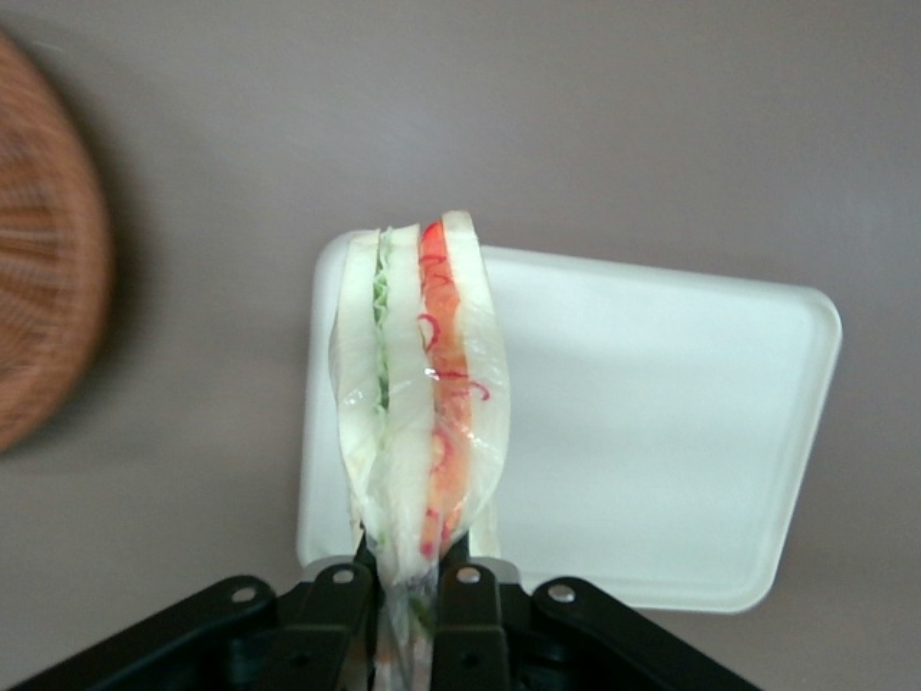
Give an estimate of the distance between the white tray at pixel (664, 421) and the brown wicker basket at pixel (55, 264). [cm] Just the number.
42.2
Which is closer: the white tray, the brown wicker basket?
brown wicker basket
